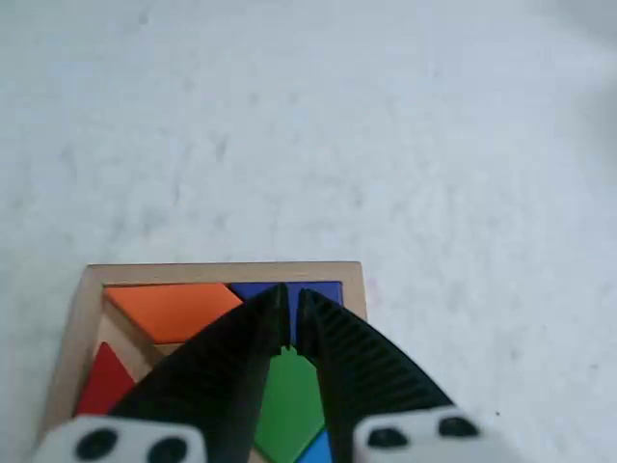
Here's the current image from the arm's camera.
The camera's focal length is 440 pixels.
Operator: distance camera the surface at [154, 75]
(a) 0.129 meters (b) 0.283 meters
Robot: b
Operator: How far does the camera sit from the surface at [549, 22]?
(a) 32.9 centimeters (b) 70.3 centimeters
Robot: a
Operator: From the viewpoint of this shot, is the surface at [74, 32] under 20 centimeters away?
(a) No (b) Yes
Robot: a
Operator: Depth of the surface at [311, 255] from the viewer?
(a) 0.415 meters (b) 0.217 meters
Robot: b
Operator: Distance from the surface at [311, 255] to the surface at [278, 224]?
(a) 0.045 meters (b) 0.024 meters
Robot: b
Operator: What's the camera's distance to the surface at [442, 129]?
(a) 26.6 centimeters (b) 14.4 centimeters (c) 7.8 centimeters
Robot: a
